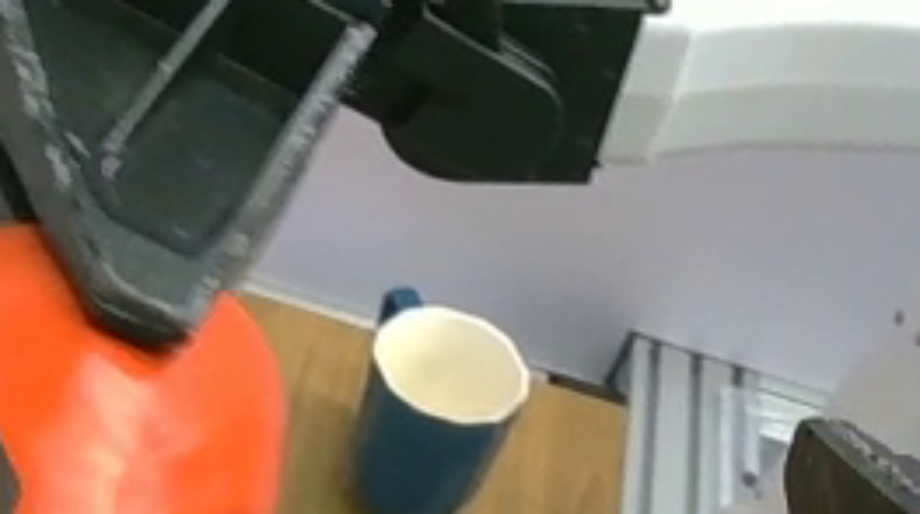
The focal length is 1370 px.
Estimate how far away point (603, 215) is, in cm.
89.3
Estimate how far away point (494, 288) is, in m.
0.948
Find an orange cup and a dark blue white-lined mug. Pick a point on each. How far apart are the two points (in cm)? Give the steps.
Orange cup: at (141, 449), depth ~ 17.3 cm
Dark blue white-lined mug: at (446, 386), depth ~ 73.9 cm
Gap in the image plane ~ 6.1 cm
Depth gap = 73.9 - 17.3 = 56.6 cm
Distance = sqrt(gap in the image plane**2 + depth gap**2) = sqrt(6.1**2 + 56.6**2) = 56.9 cm
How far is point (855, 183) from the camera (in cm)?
84.5
